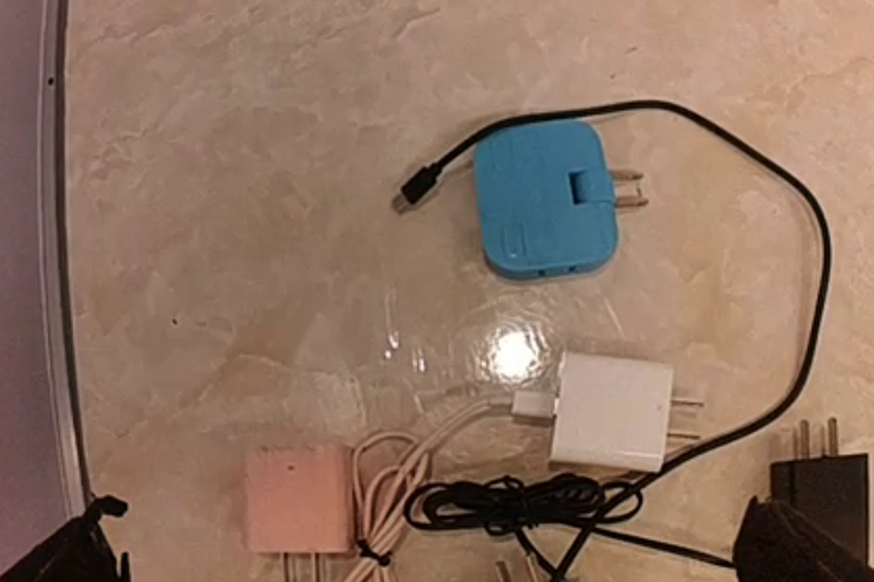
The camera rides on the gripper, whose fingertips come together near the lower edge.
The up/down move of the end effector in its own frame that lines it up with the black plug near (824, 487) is 11.5 cm down.
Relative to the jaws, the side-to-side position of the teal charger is 5.3 cm to the right.
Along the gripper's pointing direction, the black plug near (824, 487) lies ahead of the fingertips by 9.9 cm.
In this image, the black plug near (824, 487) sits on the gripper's right.
